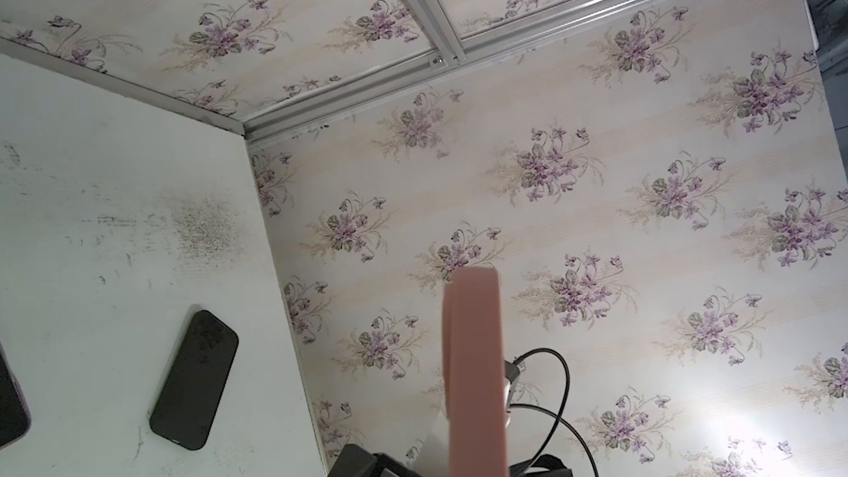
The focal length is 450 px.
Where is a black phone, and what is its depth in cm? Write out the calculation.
Pixel: (186, 407)
Opposite edges: (171, 369), (222, 390)
Apparent size = sqrt((222 - 171)^2 + (390 - 369)^2) = 55 px
Physical size: about 6.7 cm
Distance = focal length * physical size / apparent size = 450 * 6.7 / 55 = 54.8 cm
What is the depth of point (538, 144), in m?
0.79
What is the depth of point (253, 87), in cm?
73.3
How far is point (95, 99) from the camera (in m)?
0.53
